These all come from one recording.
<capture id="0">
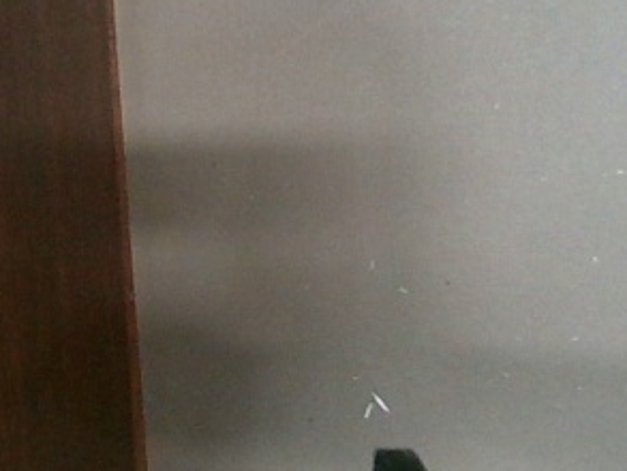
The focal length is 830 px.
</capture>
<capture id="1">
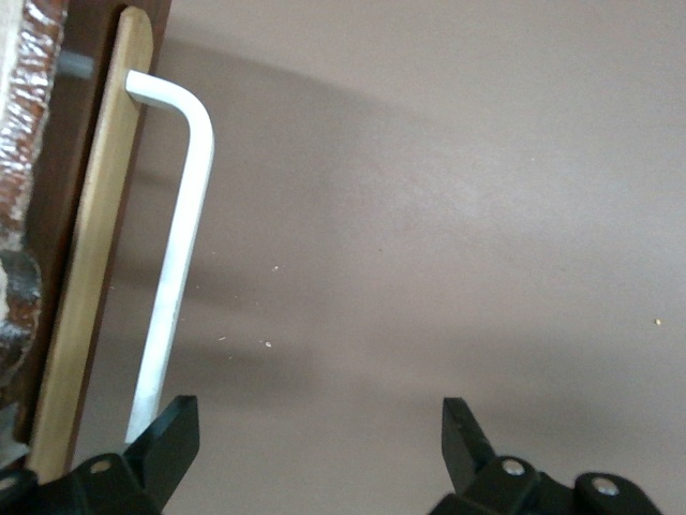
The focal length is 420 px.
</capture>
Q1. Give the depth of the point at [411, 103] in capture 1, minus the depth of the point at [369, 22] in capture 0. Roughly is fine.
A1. 5 cm

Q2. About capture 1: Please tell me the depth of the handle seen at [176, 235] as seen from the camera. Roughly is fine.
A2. 14 cm

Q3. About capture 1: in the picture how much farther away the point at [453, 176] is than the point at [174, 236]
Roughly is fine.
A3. 16 cm

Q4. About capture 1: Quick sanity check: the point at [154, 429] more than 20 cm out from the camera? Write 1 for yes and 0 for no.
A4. 0

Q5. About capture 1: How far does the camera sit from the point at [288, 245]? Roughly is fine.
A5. 30 cm

